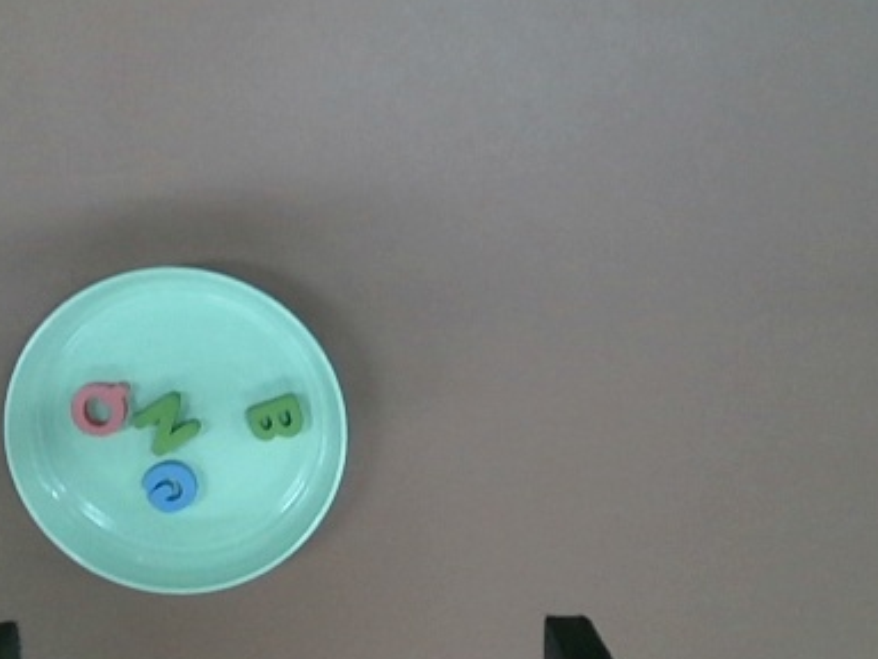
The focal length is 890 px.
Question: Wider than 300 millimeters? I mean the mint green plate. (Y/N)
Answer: N

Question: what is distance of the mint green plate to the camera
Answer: 521 millimeters

